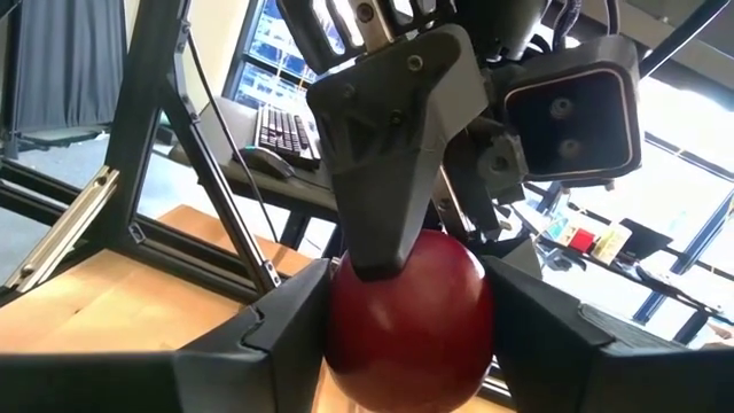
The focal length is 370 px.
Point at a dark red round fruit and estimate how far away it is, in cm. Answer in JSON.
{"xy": [408, 309], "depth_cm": 8.1}
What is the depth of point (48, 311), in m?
0.358
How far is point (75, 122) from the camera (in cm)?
241.7
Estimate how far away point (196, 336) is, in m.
0.407
